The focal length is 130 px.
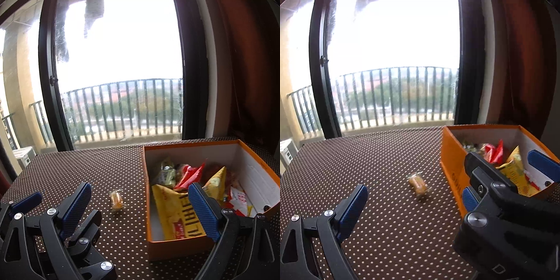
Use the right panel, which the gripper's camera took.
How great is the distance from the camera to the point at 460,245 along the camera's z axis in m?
0.05

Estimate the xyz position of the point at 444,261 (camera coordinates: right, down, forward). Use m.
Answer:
(0.043, 0.196, 0.145)

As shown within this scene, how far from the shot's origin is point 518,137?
337 millimetres

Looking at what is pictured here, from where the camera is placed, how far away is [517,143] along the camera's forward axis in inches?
13.48

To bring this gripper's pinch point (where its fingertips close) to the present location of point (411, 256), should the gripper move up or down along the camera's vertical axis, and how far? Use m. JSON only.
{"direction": "down", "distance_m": 0.144}

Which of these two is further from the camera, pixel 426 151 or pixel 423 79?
pixel 423 79

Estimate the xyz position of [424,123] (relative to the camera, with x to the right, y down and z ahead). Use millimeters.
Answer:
(26, -92, 738)

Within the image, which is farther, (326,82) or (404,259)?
(326,82)

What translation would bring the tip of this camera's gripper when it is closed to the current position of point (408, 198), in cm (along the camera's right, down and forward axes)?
(-2.0, 7.9, 13.6)

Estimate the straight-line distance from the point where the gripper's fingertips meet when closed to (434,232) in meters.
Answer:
0.14

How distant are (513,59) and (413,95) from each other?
21.93 inches

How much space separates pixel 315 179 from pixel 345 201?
337 millimetres

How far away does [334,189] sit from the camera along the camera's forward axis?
265 mm

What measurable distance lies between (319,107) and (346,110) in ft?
0.49

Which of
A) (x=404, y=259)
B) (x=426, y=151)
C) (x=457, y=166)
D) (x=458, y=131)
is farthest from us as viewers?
(x=426, y=151)

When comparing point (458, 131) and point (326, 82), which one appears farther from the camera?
point (326, 82)

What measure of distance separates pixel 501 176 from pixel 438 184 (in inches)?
9.45

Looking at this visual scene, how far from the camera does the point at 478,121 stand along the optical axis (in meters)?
0.71

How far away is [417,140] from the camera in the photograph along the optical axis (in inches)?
18.27

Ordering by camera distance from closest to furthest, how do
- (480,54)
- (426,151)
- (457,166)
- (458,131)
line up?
(457,166)
(458,131)
(426,151)
(480,54)

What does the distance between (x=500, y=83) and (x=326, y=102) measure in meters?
0.83

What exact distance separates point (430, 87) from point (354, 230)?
65.4 centimetres

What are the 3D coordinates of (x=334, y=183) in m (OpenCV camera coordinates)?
(-0.225, 0.111, 0.282)

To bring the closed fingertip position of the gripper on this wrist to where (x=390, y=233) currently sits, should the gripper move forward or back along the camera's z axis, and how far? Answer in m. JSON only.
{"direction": "forward", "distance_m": 0.063}

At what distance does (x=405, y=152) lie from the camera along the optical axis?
0.40 m

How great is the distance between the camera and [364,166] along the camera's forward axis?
346 mm

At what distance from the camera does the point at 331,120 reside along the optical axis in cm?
52.6
